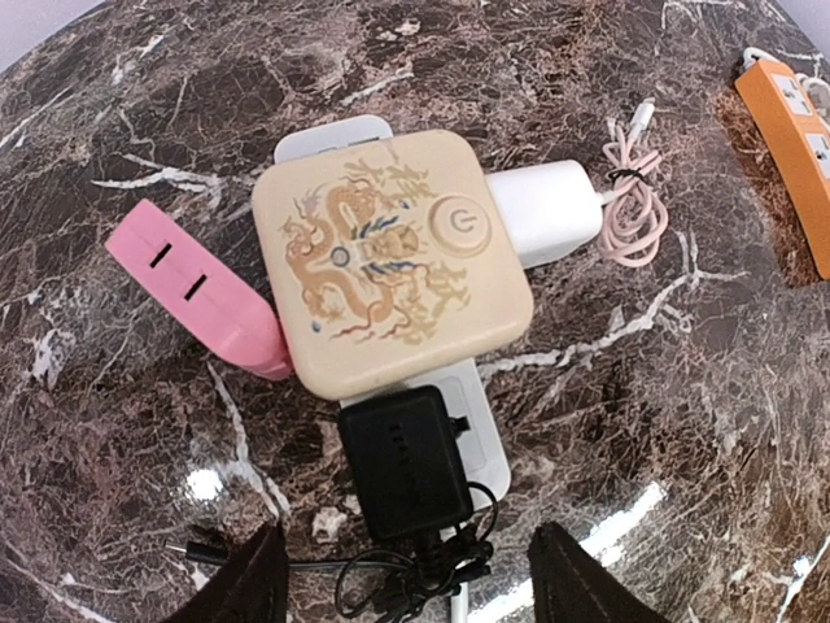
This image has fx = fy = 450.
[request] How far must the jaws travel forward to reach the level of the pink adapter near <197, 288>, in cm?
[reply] 2.5 cm
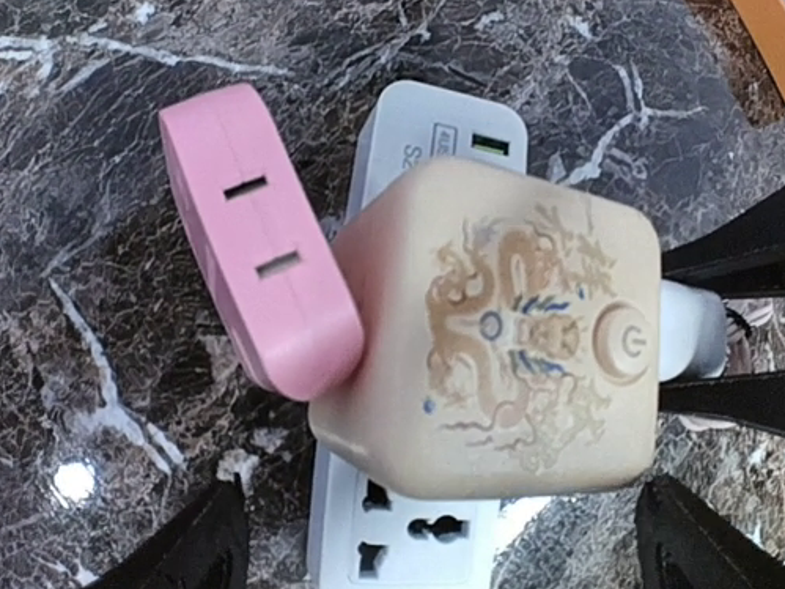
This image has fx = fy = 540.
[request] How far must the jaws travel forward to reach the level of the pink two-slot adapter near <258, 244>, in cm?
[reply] 0.6 cm
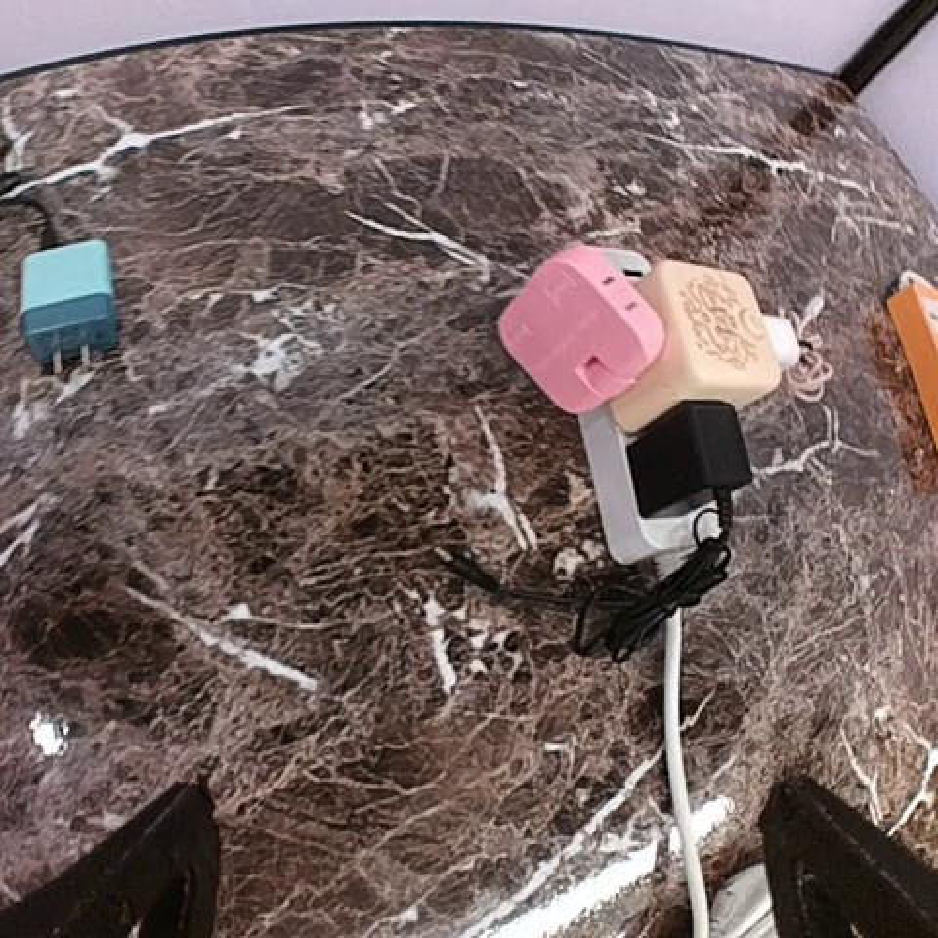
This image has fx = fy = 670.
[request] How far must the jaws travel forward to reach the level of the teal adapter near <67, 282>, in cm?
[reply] 18.6 cm
